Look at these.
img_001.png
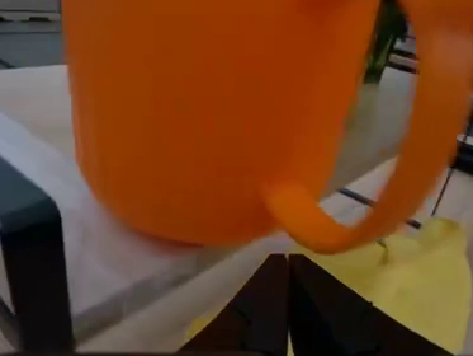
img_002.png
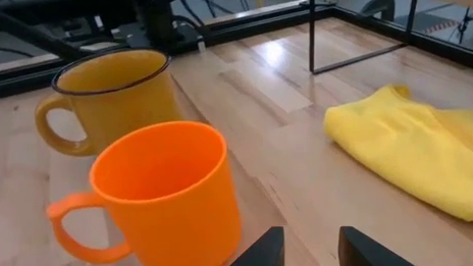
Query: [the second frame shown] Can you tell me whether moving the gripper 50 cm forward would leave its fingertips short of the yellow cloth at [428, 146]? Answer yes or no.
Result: no
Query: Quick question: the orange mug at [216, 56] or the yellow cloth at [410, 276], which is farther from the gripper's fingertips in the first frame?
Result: yellow cloth
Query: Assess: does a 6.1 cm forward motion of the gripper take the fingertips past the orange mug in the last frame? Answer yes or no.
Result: no
